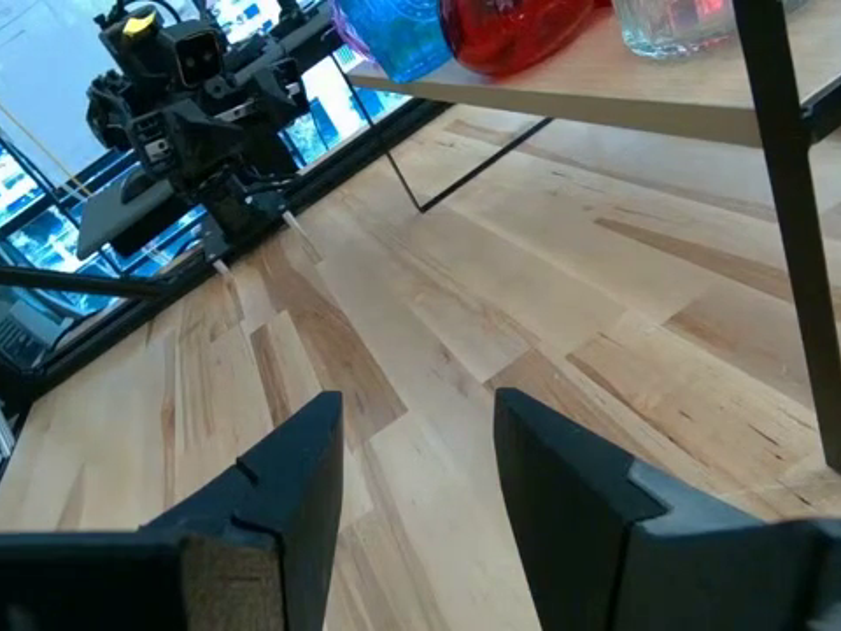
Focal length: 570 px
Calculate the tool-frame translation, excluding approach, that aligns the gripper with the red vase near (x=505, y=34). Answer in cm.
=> Move 4.7 cm right and 8.3 cm up.
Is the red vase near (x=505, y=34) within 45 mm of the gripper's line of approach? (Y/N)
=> N
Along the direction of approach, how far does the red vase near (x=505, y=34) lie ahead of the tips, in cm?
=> 17.1 cm or so.
